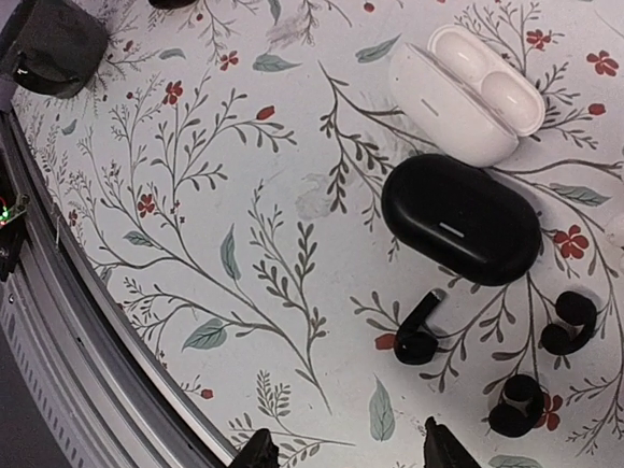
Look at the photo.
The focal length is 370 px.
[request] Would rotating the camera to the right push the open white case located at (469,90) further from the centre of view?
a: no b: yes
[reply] a
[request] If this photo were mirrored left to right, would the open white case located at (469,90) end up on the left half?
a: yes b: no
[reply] a
